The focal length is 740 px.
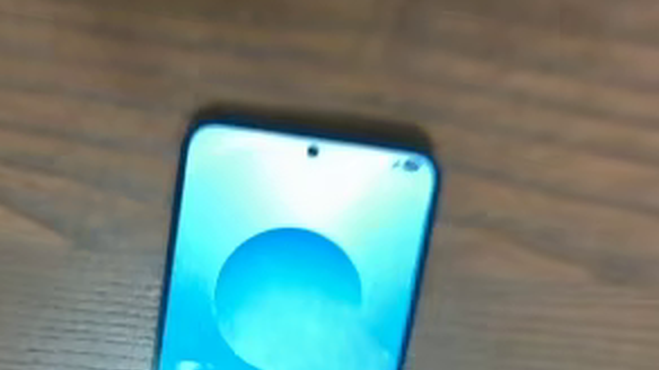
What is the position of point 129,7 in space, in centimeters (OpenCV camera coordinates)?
(-5.9, -5.2, 21.6)

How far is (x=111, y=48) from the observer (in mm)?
216

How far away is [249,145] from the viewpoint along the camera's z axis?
8.42 inches

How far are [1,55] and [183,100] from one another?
0.186 ft

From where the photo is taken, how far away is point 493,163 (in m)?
0.231

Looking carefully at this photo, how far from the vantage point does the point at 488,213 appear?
0.232m

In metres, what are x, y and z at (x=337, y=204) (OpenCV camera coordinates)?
(0.001, 0.006, 0.217)

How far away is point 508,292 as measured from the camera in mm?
235

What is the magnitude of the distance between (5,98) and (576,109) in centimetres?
16.9

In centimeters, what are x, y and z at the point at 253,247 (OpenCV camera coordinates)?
(-2.3, 1.8, 21.6)

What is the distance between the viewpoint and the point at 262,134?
21.4 cm

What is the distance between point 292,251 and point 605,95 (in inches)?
3.99

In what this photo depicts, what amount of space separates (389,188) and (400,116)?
0.023 meters

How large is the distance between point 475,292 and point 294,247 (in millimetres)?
59

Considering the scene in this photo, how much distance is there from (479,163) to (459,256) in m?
0.028

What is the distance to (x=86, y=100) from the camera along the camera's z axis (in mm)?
216

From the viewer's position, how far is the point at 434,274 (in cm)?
23.2

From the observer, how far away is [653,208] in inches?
9.33
